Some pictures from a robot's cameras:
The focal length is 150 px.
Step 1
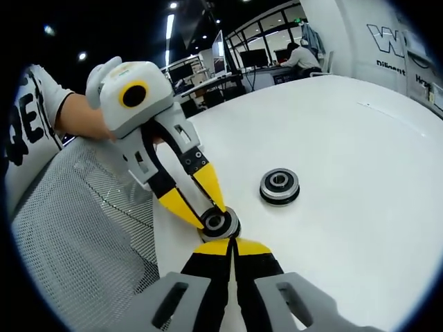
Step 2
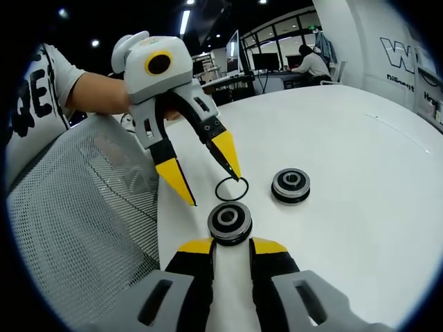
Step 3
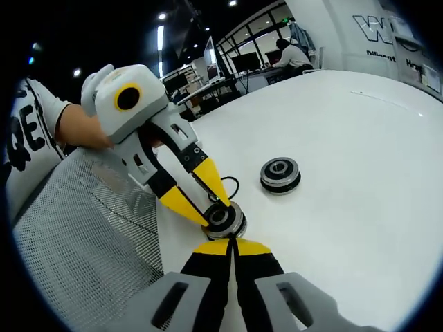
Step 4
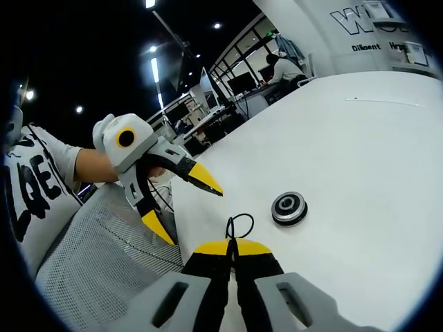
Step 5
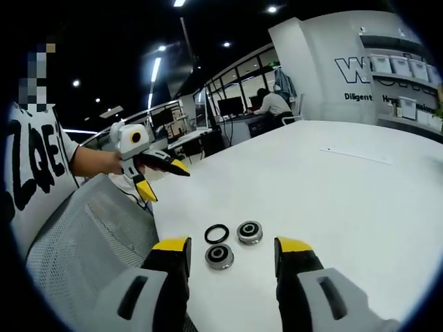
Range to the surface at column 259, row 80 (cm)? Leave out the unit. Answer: 319.1
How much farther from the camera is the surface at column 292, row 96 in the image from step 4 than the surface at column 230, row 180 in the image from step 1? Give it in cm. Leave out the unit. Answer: 44.2
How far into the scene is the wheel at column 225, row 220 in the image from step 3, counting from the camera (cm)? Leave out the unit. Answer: 12.4
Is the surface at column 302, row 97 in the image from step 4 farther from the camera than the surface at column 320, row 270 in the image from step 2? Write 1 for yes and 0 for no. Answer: 1
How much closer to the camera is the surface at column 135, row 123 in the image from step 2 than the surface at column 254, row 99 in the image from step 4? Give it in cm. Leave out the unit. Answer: 187.2
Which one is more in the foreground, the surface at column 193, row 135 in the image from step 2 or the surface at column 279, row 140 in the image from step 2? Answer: surface at column 279, row 140 in the image from step 2
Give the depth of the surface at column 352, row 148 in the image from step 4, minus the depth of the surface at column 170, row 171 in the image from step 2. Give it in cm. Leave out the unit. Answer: 5.0
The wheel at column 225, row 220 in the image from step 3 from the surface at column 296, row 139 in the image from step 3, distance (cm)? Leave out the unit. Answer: 16.4
